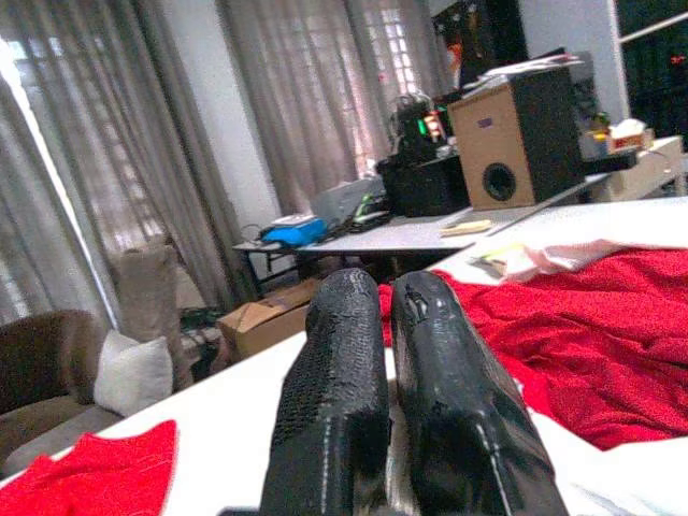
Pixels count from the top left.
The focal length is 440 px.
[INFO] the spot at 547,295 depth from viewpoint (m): 0.48
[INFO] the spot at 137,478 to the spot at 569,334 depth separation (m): 0.06
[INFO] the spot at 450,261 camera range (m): 0.88
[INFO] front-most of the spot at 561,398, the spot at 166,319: spot at 561,398
